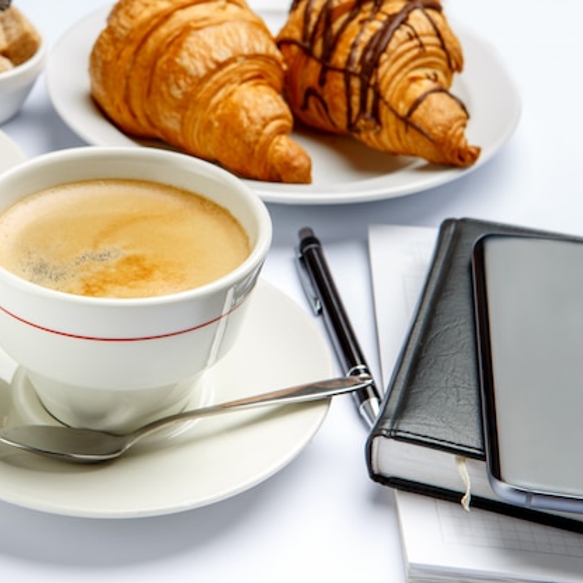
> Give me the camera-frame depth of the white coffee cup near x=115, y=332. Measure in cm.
51 centimeters
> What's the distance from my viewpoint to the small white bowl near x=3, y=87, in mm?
735 millimeters
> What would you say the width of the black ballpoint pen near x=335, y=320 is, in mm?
9 millimeters
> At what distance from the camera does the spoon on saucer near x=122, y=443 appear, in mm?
538 millimeters
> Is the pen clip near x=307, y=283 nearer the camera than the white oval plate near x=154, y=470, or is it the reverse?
The white oval plate
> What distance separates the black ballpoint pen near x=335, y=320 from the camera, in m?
0.62 meters
